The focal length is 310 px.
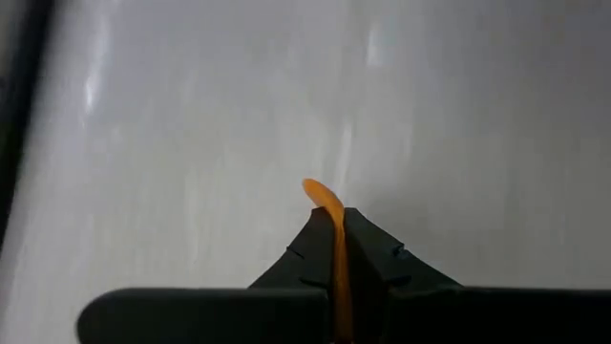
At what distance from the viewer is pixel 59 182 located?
24.8 cm

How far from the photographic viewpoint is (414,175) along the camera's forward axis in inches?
7.25

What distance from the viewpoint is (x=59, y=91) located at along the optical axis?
262mm

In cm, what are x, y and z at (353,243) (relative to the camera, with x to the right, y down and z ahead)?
(1.2, 1.8, 8.3)

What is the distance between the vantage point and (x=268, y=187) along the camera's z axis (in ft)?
0.67

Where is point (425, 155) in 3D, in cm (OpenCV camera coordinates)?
(7.0, -1.2, 18.4)

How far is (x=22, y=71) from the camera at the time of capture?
10.20 inches

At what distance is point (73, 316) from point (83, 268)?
35mm

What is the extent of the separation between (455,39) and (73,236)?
0.31 metres

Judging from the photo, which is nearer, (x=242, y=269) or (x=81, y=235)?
(x=242, y=269)

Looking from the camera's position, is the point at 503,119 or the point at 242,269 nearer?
the point at 503,119

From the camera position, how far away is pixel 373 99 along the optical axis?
19.6 centimetres

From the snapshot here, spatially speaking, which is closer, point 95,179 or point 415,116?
point 415,116

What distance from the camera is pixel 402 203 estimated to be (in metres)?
0.18

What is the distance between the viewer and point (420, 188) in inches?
7.18

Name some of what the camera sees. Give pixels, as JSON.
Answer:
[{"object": "slim orange chili", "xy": [326, 195]}]

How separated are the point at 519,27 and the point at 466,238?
0.423 feet

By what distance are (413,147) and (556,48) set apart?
0.318 ft
